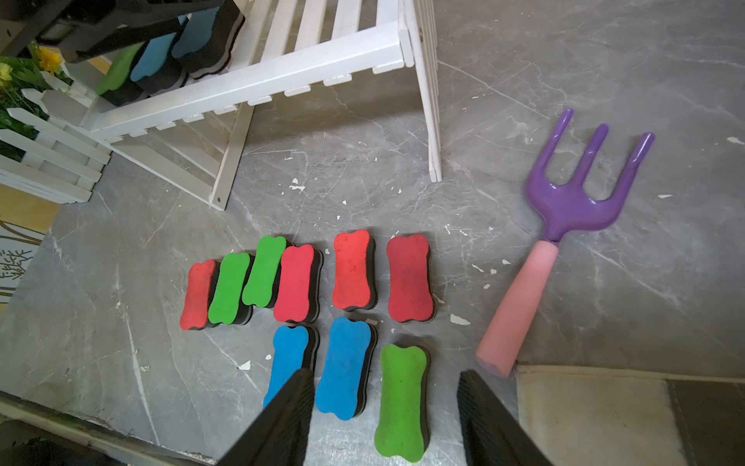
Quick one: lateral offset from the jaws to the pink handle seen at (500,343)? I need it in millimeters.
Roughly 86 mm right for the pink handle seen at (500,343).
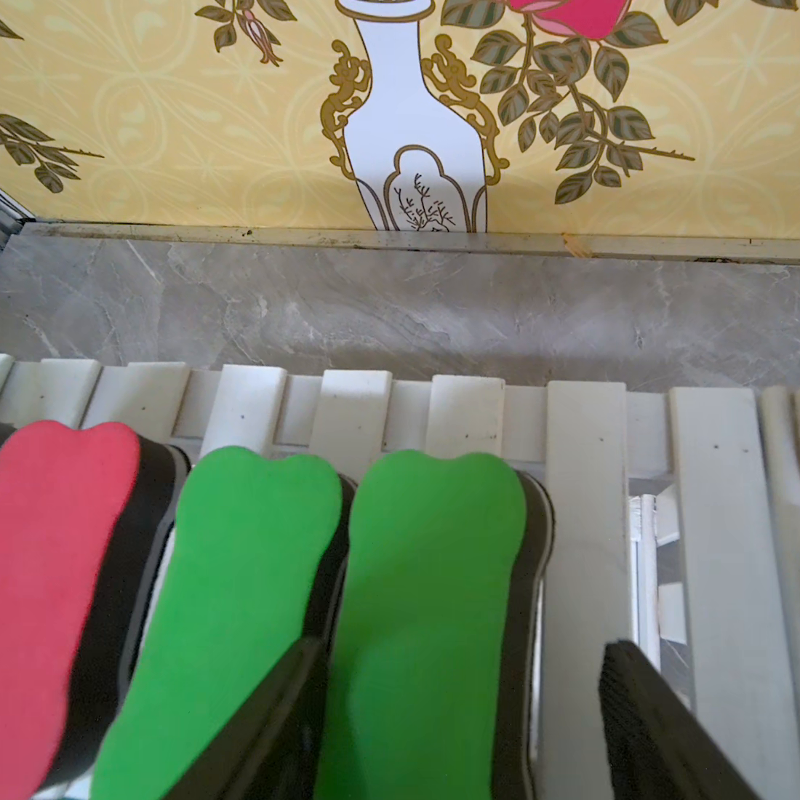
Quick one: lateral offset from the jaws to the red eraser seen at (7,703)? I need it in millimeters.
Roughly 88 mm left for the red eraser seen at (7,703).
